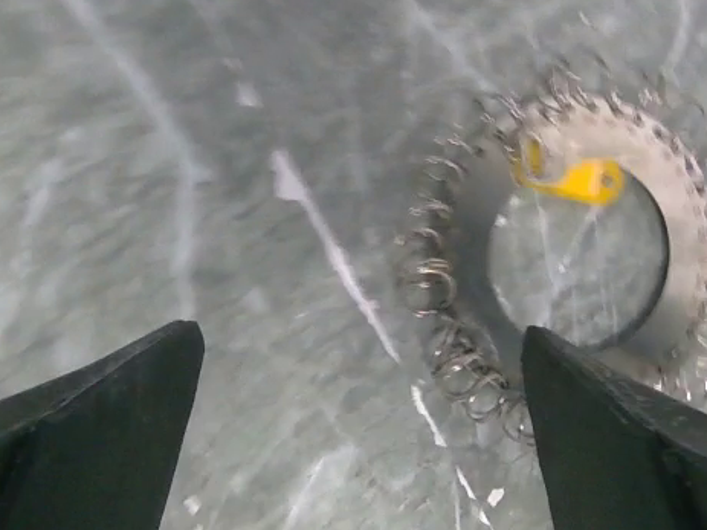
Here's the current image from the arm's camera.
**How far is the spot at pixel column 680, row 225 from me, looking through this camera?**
Approximately 10.6 in.

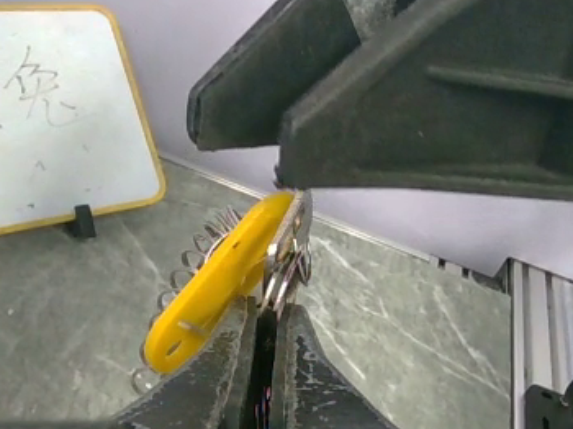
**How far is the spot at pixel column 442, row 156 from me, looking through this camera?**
Approximately 5.3 in.

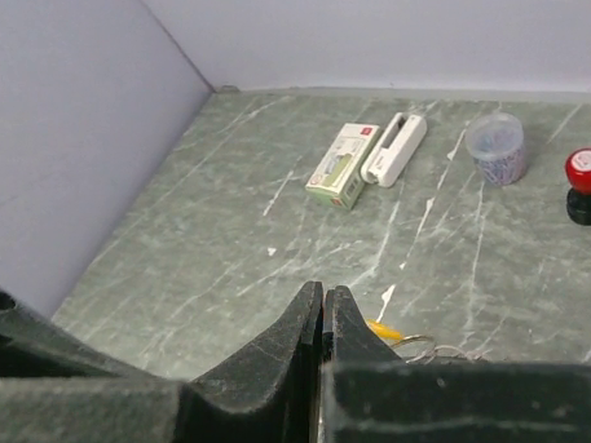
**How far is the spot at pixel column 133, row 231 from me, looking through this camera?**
Approximately 32.3 in.

